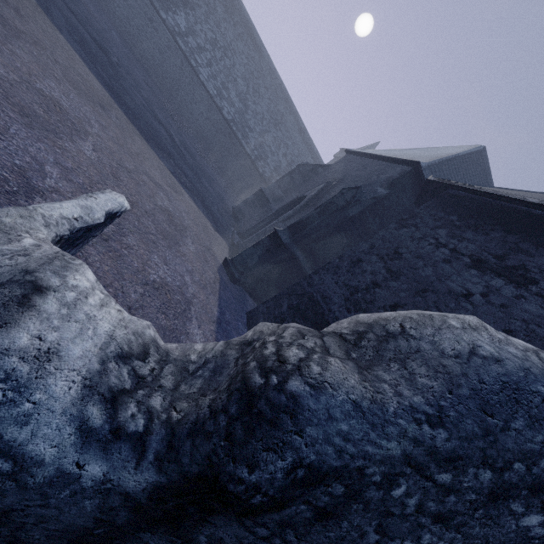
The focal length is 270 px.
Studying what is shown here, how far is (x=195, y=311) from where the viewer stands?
6285mm

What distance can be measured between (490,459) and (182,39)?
25380mm

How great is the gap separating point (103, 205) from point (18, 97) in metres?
4.83

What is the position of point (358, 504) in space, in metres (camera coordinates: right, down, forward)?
(0.36, 0.97, 1.14)

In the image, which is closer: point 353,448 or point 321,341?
point 353,448

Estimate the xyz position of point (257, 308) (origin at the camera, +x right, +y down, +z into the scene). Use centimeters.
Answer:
(-50, 121, 909)

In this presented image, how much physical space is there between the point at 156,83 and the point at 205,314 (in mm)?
20599

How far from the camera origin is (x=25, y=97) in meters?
5.10

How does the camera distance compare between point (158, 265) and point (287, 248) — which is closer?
point (158, 265)

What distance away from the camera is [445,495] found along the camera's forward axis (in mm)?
1163

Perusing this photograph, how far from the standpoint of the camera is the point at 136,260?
5.33m

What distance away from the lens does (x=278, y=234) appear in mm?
9195

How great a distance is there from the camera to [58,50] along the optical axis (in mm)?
7586

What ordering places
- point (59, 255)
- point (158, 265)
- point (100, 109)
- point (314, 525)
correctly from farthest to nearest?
point (100, 109) → point (158, 265) → point (59, 255) → point (314, 525)

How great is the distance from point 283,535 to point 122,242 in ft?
17.4

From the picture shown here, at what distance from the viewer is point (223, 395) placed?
1188 mm

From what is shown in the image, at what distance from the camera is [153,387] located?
50.3 inches

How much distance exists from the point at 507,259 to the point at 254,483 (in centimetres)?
633

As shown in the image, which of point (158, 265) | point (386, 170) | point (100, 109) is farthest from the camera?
point (386, 170)

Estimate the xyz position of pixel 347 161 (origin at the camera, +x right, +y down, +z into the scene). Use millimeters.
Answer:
(3965, -5846, 14336)

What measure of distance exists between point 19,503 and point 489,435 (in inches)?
67.5

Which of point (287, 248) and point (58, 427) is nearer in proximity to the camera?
point (58, 427)

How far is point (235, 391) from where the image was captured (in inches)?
45.9
